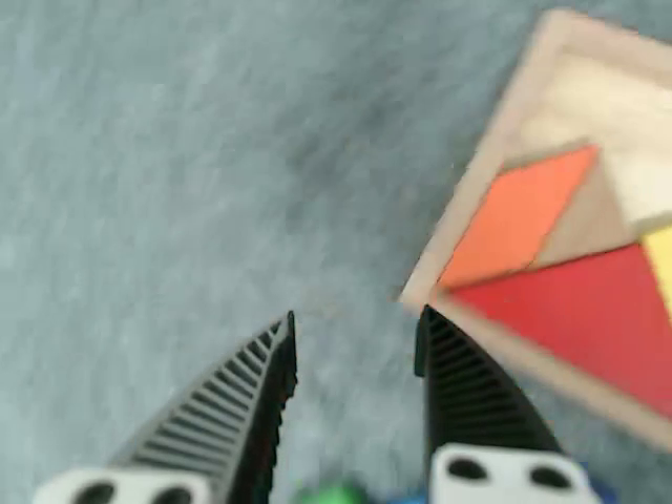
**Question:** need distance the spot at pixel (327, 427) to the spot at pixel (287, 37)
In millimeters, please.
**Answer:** 160 millimetres

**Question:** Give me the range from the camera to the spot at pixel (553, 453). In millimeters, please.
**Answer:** 78 millimetres

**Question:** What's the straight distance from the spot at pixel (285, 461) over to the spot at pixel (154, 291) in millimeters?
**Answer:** 93 millimetres

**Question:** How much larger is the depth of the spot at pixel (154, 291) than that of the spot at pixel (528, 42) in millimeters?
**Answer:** 36 millimetres

